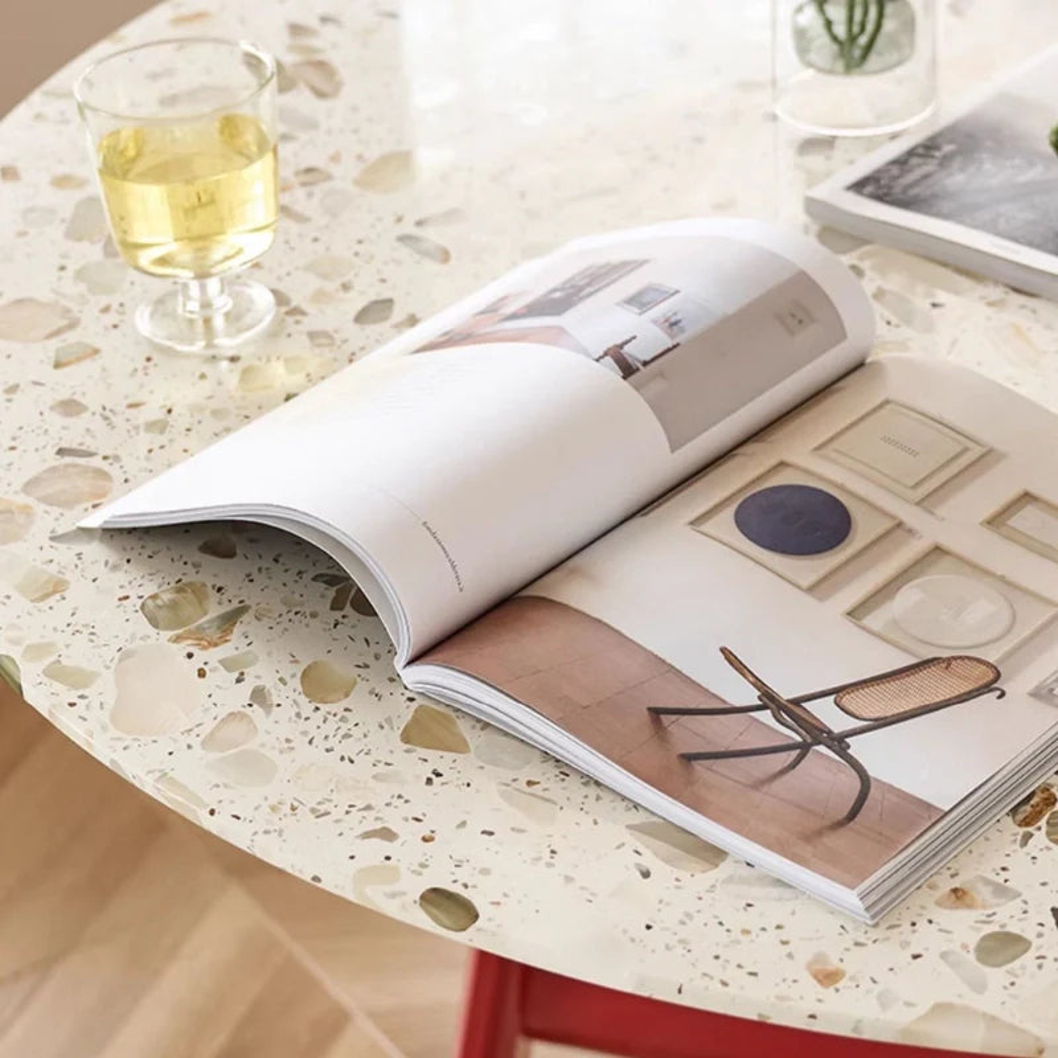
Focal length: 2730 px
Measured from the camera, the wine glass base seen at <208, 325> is 107.6 cm away.
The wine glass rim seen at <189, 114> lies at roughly 104.2 cm from the camera.
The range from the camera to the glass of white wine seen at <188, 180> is 103.2 cm.
